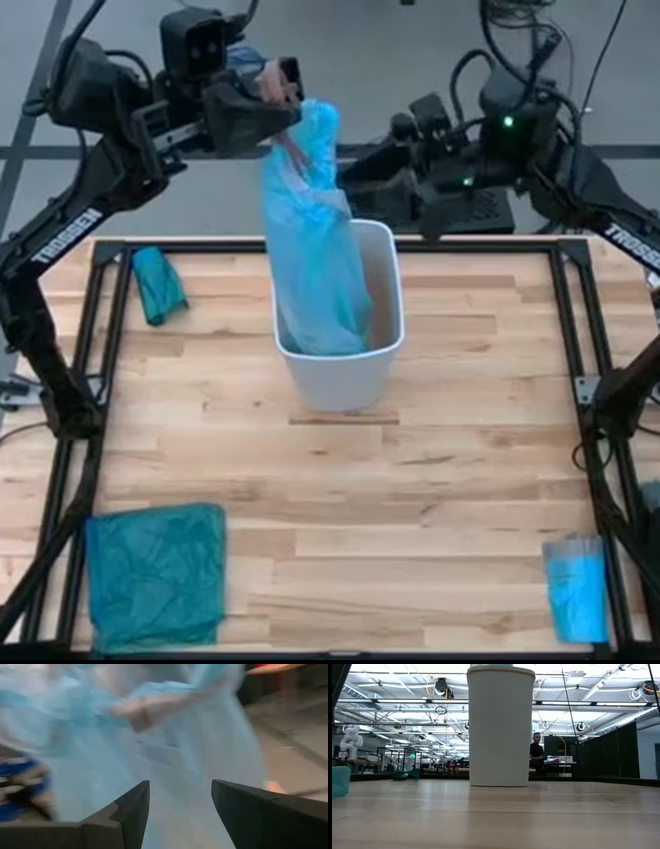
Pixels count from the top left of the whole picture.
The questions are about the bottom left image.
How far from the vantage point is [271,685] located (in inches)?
140.91

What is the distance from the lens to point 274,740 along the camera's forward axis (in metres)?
2.551

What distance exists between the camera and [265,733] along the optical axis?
2.863m

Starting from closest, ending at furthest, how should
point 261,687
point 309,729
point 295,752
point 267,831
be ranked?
point 267,831 < point 295,752 < point 309,729 < point 261,687

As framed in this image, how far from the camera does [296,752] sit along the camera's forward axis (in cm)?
214.6

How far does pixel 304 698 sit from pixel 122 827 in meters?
3.564

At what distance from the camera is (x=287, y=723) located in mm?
2842

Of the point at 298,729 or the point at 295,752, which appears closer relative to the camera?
the point at 295,752

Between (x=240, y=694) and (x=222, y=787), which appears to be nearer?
(x=222, y=787)

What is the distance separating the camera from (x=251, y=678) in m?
3.662

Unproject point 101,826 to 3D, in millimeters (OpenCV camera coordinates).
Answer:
(-17, 18, 44)

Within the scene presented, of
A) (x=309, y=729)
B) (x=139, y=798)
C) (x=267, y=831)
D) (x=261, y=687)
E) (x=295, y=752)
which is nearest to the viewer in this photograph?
(x=267, y=831)

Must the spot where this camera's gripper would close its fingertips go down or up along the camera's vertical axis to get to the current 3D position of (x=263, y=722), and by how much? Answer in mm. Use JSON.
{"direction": "up", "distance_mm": 710}

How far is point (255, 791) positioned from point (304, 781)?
7.104ft

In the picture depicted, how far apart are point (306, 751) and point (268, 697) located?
214.9 cm

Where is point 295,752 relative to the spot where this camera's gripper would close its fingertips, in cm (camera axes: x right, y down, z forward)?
(171.0, -8.3, 203.5)

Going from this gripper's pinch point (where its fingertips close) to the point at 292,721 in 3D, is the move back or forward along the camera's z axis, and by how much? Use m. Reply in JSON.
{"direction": "forward", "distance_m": 2.767}

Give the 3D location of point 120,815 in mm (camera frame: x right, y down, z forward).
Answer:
(-16, 22, 62)

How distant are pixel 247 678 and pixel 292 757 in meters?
2.398

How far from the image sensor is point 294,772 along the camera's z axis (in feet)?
6.102

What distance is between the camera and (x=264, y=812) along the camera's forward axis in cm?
6.2

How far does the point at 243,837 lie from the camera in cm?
7.3

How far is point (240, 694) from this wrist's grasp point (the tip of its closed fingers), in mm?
4539

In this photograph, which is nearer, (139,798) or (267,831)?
(267,831)

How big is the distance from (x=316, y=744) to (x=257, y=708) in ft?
6.824

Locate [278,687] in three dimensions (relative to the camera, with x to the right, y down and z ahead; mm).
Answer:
(2454, -1502, 3511)

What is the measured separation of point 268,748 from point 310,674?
156.6 cm
